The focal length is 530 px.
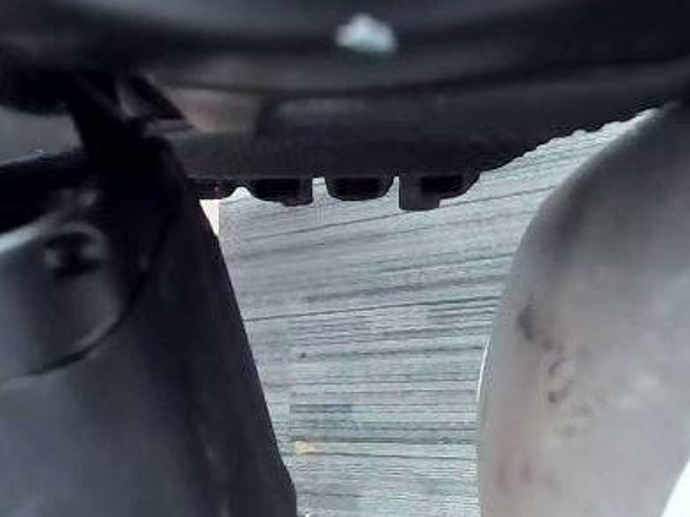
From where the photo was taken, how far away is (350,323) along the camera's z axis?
1.734 ft

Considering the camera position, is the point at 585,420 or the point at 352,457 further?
the point at 352,457

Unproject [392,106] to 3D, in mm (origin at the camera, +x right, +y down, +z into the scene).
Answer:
(5, -17, 62)

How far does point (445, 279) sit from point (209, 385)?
45.4cm

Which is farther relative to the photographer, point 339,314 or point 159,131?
point 339,314

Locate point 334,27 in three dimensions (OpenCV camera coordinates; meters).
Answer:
(-0.001, -0.021, 0.051)

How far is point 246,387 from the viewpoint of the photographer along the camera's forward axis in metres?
0.068

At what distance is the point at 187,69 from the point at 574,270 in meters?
0.053

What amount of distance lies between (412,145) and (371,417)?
45.7cm

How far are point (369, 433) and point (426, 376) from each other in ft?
0.253

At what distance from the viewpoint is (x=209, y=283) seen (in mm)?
64

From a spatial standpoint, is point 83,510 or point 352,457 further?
point 352,457

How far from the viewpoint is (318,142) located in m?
0.070

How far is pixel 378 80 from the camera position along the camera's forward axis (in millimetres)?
57

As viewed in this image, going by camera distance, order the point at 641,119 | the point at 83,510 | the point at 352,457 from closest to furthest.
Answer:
the point at 83,510 < the point at 641,119 < the point at 352,457

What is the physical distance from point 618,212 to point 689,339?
0.018 meters

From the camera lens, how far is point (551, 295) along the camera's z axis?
0.242 feet

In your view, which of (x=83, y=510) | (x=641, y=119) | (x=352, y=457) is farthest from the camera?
(x=352, y=457)

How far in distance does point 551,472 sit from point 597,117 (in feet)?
0.144

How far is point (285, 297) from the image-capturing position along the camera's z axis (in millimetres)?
564

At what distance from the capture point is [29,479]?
0.047 m

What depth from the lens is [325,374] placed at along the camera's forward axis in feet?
1.732

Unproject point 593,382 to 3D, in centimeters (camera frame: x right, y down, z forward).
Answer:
(2.9, 1.5, 6.5)
